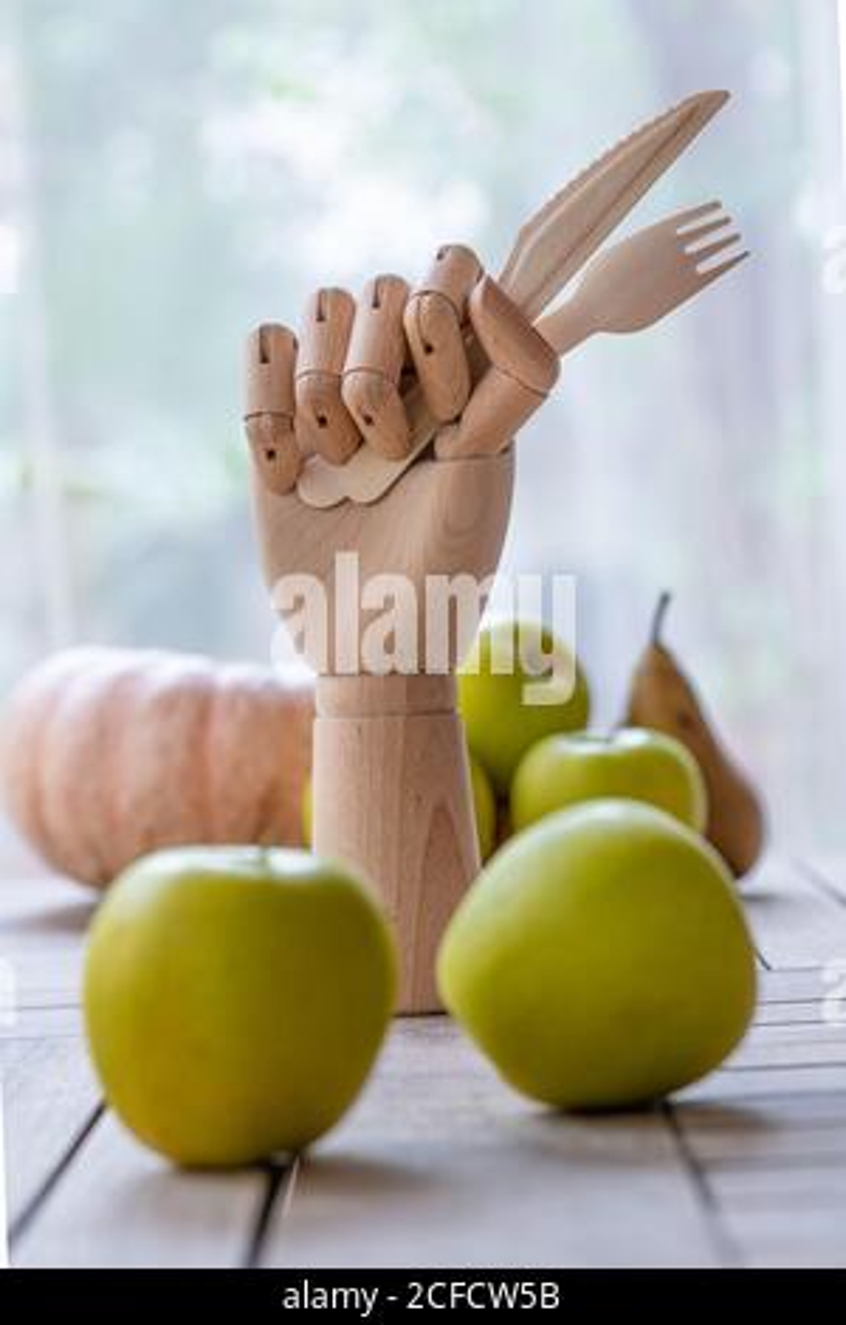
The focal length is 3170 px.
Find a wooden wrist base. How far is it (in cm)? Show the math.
Location: (399, 807)
Edges: (373, 678), (435, 1010)
Size in the image = √((435 - 373)² + (1010 - 678)²) = 338 px
True size ≈ 10.3 cm
Distance from the camera = focal length × true size / size in the image = 3170 × 10.3 / 338 = 96.6 cm
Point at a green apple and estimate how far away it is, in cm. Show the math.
Location: (235, 999)
Edges: (164, 1154), (305, 852)
Size in the image = √((305 - 164)² + (1154 - 852)²) = 333 px
True size ≈ 8.2 cm
Distance from the camera = focal length × true size / size in the image = 3170 × 8.2 / 333 = 78.1 cm
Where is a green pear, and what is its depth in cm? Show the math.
Location: (703, 742)
Edges: (655, 613), (754, 864)
Size in the image = √((754 - 655)² + (864 - 613)²) = 270 px
True size ≈ 10.7 cm
Distance from the camera = focal length × true size / size in the image = 3170 × 10.7 / 270 = 125.6 cm
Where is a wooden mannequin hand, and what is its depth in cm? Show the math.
Location: (404, 545)
Edges: (387, 280), (404, 1007)
Size in the image = √((404 - 387)² + (1007 - 280)²) = 727 px
True size ≈ 22.1 cm
Distance from the camera = focal length × true size / size in the image = 3170 × 22.1 / 727 = 96.4 cm
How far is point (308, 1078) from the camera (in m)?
0.777
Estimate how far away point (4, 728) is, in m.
1.415
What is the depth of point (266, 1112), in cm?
77.7
